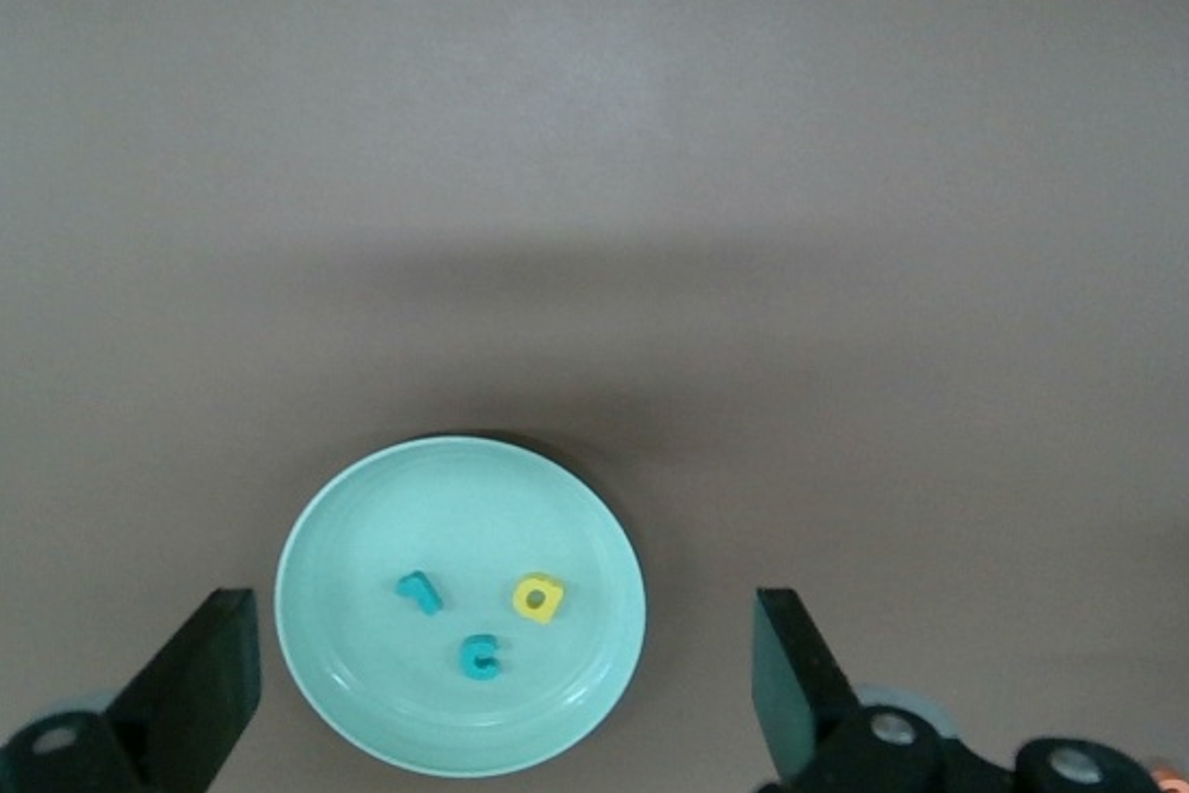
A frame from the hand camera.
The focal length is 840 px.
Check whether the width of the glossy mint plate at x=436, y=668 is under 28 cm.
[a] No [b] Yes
b
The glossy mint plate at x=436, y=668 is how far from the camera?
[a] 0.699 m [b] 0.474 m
b
